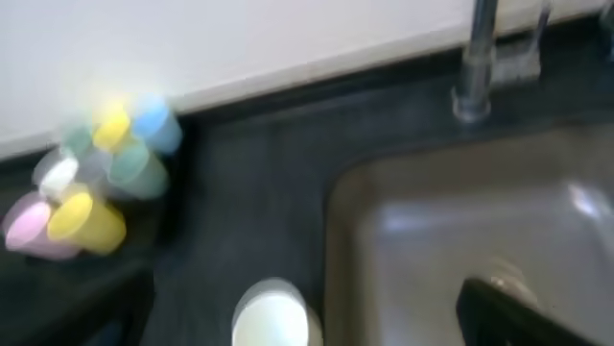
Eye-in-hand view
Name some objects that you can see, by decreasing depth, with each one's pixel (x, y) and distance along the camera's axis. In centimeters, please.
1. green cup: [76, 141]; 57.6 cm
2. yellow cup: [113, 133]; 55.3 cm
3. blue cup: [153, 121]; 53.4 cm
4. white cup: [56, 171]; 53.3 cm
5. pink cup: [27, 234]; 50.2 cm
6. green cup: [135, 170]; 47.6 cm
7. yellow cup: [84, 221]; 45.2 cm
8. chrome faucet: [484, 67]; 39.1 cm
9. metal sink: [531, 216]; 35.1 cm
10. white cup: [272, 312]; 29.8 cm

